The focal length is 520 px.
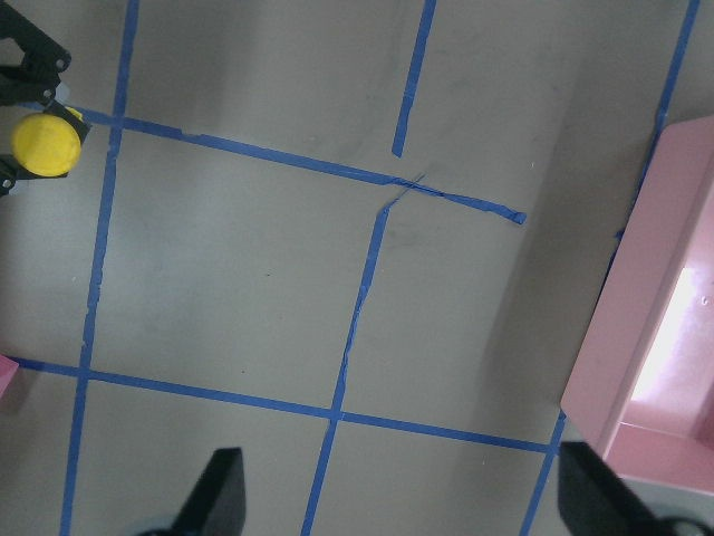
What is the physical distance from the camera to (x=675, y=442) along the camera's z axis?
0.539 meters

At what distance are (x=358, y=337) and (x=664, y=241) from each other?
28.1 centimetres

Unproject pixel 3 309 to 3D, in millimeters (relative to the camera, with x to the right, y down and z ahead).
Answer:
(-323, 37, 471)

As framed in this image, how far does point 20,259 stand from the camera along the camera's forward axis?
0.463 m

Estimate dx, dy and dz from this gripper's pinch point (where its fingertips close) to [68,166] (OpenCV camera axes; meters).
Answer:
(-0.186, -0.119, 0.150)

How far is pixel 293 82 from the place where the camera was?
44.9cm

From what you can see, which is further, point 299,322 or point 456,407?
point 456,407

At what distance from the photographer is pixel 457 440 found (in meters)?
0.535

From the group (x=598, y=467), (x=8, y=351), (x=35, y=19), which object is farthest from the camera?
(x=8, y=351)

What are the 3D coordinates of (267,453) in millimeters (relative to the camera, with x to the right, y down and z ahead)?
(-92, 185, 521)

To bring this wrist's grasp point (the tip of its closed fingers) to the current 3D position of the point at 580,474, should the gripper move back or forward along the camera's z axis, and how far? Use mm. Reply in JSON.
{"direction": "back", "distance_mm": 29}

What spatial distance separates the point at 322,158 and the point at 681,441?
1.558 ft

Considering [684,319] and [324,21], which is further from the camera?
[684,319]

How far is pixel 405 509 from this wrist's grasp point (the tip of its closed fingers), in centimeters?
43.5

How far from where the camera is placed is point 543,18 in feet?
1.492

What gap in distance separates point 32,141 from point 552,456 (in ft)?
1.773

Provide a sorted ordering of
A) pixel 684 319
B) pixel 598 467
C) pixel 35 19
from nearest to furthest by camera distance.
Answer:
pixel 598 467 < pixel 35 19 < pixel 684 319

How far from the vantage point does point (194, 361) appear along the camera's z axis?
0.495m

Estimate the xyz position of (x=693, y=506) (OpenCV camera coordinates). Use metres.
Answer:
(0.378, 0.267, 0.581)

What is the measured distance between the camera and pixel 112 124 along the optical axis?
1.459 ft

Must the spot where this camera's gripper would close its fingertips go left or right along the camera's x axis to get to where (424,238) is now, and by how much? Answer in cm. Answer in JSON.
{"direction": "right", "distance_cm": 5.0}

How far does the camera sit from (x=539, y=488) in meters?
0.556

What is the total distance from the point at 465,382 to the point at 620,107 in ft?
0.980

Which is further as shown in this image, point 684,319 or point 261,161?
point 684,319

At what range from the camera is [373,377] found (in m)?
0.513

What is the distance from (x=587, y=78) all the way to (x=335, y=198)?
9.96 inches

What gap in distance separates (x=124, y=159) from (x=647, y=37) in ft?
1.572
